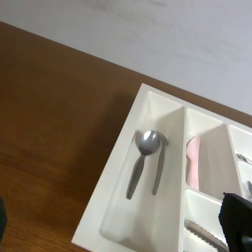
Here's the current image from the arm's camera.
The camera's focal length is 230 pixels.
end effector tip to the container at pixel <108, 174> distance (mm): 105
